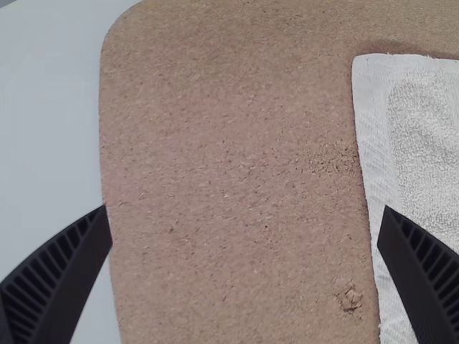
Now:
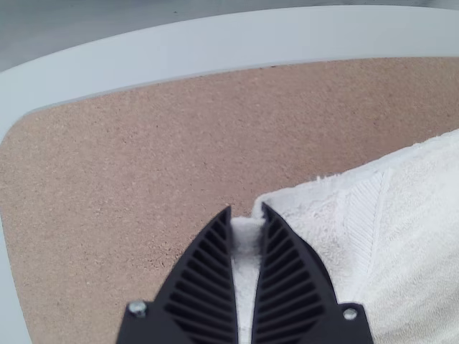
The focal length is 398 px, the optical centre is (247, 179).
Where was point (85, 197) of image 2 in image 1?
[233, 81]
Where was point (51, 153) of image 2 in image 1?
[185, 33]
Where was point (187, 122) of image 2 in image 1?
[358, 12]
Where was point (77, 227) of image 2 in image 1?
[218, 118]
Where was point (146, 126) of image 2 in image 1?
[312, 10]
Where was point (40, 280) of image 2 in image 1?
[148, 195]
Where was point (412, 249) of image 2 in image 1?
out of view
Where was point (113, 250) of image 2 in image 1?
[270, 148]
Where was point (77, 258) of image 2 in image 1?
[213, 160]
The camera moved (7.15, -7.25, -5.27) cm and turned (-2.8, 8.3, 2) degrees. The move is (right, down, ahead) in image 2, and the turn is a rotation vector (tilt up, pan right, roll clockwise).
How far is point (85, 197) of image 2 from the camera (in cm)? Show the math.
Same point in image 1: (233, 81)
Lens distortion: too large to triangulate
Depth by eye ~ 24.9 cm
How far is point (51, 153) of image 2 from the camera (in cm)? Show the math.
Same point in image 1: (185, 33)
Lens distortion: too large to triangulate
Depth by eye ~ 24.8 cm
